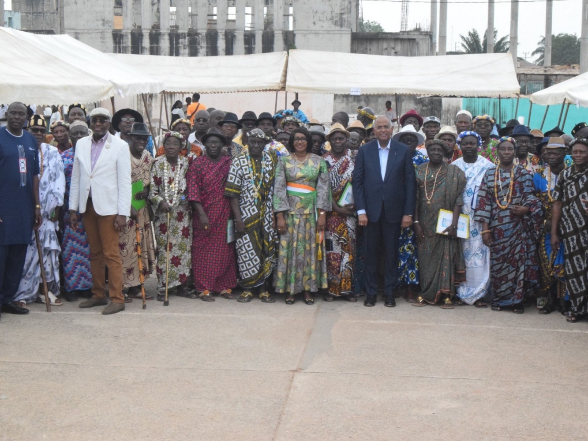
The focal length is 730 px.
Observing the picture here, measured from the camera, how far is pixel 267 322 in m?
7.04

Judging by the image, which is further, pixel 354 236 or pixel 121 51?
pixel 121 51

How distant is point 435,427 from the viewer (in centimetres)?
452

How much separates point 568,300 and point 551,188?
1195 mm

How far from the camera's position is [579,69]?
3917 cm

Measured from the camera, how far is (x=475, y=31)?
173 ft

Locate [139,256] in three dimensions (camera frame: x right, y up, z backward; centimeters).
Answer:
(-167, -39, -784)

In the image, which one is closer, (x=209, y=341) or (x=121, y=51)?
(x=209, y=341)

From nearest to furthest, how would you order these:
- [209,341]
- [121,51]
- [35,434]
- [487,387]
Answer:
[35,434], [487,387], [209,341], [121,51]

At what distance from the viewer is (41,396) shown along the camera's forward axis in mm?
4965

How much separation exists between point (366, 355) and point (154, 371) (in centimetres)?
172

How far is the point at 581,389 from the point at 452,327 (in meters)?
1.79

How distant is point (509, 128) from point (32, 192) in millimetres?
6637

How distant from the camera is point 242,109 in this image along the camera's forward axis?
31.0 meters

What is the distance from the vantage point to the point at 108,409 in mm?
4751

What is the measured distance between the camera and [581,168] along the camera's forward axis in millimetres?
7181

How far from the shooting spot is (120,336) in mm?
6448

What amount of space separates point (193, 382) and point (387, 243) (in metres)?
3.21

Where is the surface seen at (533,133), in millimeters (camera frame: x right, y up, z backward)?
(3097, 1124, -9434)

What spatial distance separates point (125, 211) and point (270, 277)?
1856mm

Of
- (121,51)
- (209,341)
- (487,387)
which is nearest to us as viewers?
(487,387)

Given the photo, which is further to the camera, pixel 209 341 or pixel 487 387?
pixel 209 341

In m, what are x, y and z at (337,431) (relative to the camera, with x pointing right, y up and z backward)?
(0.27, -1.29, -4.46)
